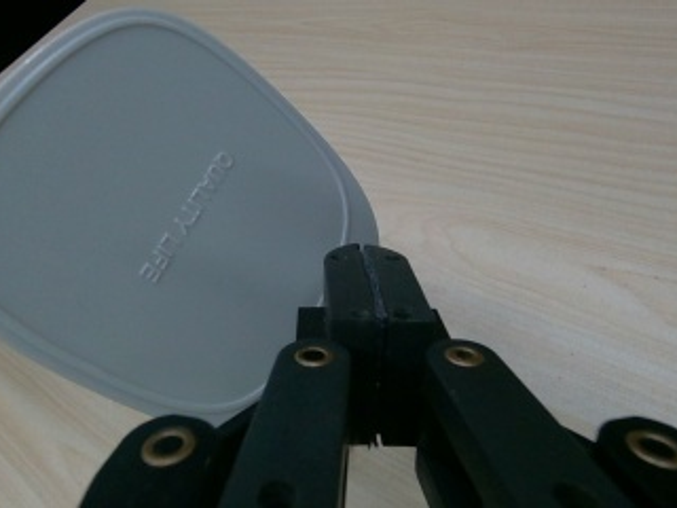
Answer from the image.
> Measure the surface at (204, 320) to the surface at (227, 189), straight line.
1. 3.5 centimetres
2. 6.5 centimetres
1
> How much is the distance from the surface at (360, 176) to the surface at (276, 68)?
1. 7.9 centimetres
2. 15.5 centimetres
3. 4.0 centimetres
2
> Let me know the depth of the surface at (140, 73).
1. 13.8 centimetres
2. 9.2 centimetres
2
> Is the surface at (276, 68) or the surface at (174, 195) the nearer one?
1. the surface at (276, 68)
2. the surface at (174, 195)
2
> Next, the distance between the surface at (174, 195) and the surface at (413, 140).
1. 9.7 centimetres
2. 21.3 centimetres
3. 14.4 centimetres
2
